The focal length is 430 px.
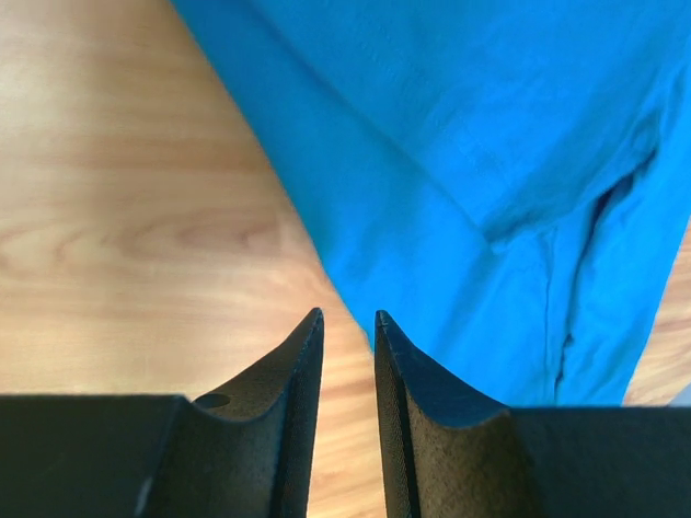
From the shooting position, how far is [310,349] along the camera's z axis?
0.11 m

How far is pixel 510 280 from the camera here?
229mm

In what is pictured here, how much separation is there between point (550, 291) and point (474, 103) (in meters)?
0.15

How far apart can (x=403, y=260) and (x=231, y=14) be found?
11.6 cm

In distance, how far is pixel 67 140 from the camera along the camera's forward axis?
0.11 m

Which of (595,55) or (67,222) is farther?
(595,55)

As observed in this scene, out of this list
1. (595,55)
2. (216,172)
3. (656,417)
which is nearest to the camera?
(656,417)

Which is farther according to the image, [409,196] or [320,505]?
[320,505]

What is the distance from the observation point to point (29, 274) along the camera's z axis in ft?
0.43

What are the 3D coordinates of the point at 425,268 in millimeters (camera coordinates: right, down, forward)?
(37, 5, 198)

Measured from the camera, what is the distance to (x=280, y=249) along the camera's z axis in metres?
0.16

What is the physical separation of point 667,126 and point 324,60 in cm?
17.3

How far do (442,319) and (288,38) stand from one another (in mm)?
158

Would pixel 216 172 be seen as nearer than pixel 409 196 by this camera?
Yes

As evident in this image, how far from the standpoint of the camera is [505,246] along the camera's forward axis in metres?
0.19

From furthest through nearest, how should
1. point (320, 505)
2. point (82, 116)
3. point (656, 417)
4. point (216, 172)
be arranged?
1. point (320, 505)
2. point (216, 172)
3. point (82, 116)
4. point (656, 417)

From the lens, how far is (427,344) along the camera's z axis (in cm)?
23.4

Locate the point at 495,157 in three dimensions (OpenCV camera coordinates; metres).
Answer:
(0.060, -0.041, 0.170)

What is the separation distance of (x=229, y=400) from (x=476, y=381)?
0.800ft

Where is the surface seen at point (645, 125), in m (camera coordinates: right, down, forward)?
(0.131, -0.058, 0.182)

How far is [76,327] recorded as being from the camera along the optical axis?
149 mm

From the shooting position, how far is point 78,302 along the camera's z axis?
0.470 feet
